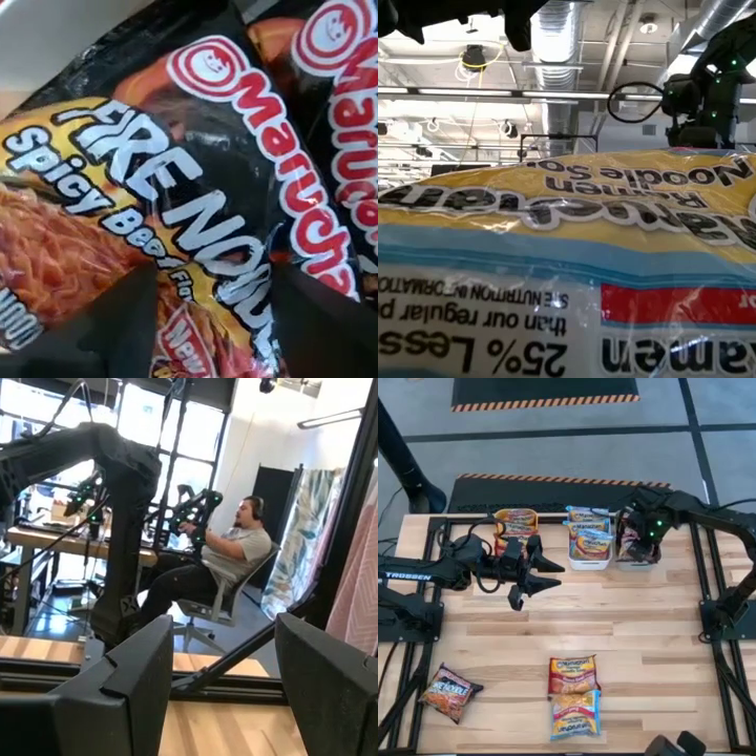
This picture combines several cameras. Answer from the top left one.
Lining up the fingers on the dark Fire packet seen at (91,224) means moving them 3.2 cm left and 2.1 cm up.
